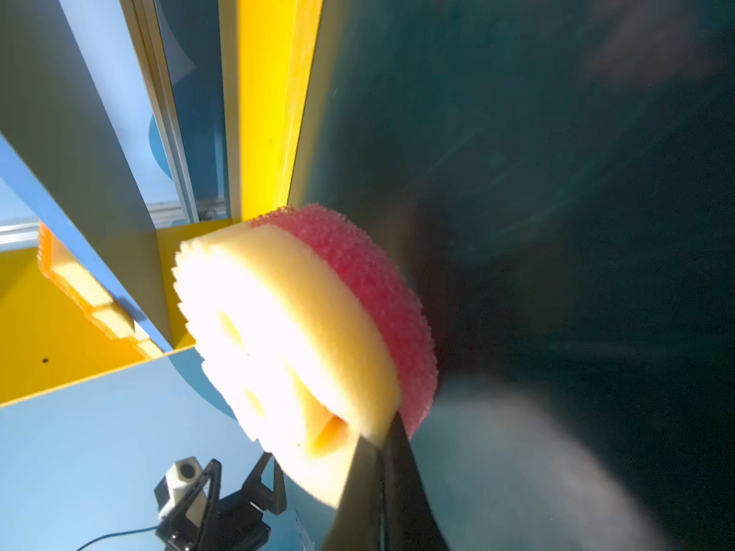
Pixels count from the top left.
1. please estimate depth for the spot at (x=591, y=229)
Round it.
Roughly 0.06 m
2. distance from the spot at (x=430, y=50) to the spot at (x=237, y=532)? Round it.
Roughly 0.47 m
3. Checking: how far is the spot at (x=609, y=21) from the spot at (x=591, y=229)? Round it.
Roughly 0.03 m
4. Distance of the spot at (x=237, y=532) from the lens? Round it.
Roughly 0.38 m
